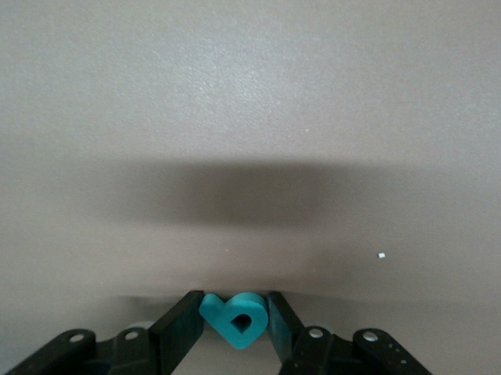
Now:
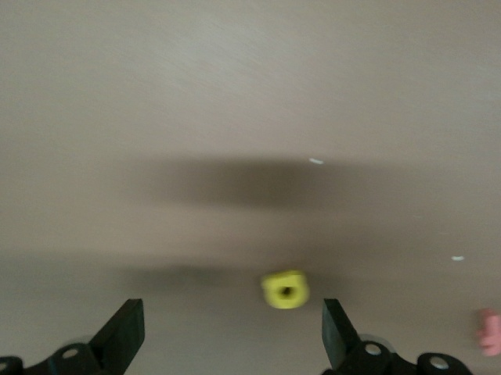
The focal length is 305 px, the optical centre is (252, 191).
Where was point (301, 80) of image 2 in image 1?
[366, 155]
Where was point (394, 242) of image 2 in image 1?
[481, 357]
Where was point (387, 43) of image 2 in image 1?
[480, 108]
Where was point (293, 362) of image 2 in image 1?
out of view
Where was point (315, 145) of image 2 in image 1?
[380, 236]
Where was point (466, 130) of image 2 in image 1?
out of view
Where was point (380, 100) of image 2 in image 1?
[468, 180]
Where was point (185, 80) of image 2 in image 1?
[213, 153]
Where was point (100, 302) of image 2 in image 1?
out of view
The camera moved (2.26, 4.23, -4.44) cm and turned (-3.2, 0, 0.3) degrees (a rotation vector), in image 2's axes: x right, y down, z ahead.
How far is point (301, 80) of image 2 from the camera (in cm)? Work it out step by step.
In image 1: (366, 155)
Lens distortion: small
Without the rotation = (366, 155) rotated by (3.2, 0, -0.3) degrees = (367, 137)
Parallax in x = 367 - 301 = 66 px
Pixels from centre = 367 - 252 = 115 px
Depth = (focal length * move right - pixels from centre * move ahead) / parallax = (305 * 2.26 - 115 * (-4.44)) / 66 = (689.3 - (-510.6)) / 66 = 1199.9 / 66 = 18.2 cm
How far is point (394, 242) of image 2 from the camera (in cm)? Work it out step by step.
In image 1: (481, 357)
Lens distortion: small
Without the rotation = (481, 357) rotated by (3.2, 0, -0.3) degrees = (475, 334)
Parallax in y = 334 - 242 = 92 px
Pixels from centre = 334 - 191 = 143 px
Depth = (focal length * move down - pixels from centre * move ahead) / parallax = (305 * 4.23 - 143 * (-4.44)) / 92 = (1290.15 - (-634.92)) / 92 = 1925.07 / 92 = 20.9 cm
